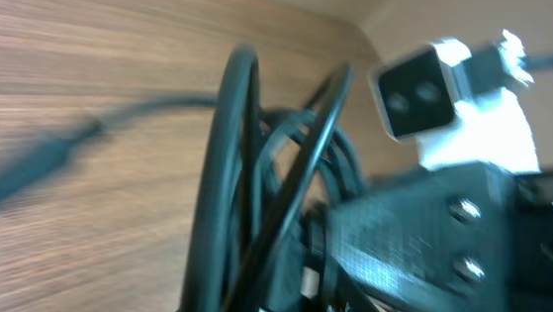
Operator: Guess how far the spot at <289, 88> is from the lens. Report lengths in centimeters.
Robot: ~51.2 centimeters.
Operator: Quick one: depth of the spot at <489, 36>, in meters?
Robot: ~0.651 meters.
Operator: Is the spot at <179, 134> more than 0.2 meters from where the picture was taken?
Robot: Yes.
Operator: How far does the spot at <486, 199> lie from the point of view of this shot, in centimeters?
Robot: ~11.4 centimeters.
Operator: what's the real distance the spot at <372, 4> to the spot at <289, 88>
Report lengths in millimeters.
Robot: ~445 millimeters.
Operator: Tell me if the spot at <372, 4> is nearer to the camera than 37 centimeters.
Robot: No.
